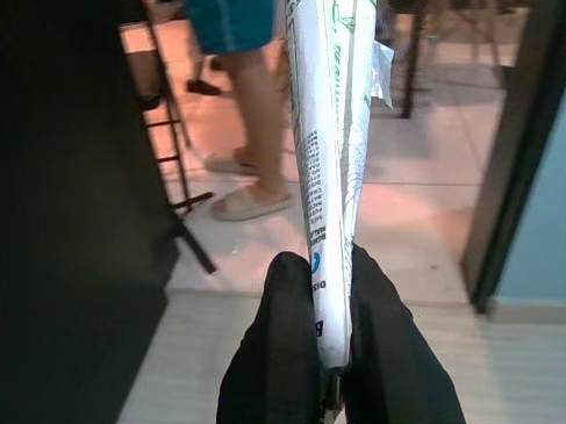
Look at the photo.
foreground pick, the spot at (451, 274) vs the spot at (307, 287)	The spot at (307, 287)
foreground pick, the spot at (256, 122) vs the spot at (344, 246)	The spot at (344, 246)
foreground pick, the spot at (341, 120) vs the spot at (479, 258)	The spot at (341, 120)
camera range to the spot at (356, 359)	0.073 m
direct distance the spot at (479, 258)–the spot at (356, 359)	1.102 m
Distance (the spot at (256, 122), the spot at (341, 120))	1.170 m
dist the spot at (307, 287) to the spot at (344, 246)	0.010 m
